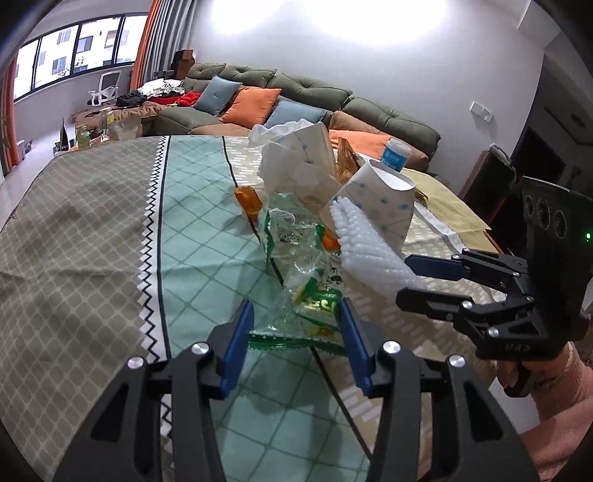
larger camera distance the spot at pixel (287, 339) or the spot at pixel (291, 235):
The spot at pixel (291, 235)
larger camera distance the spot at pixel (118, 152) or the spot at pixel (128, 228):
The spot at pixel (118, 152)
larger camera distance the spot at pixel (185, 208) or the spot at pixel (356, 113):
The spot at pixel (356, 113)
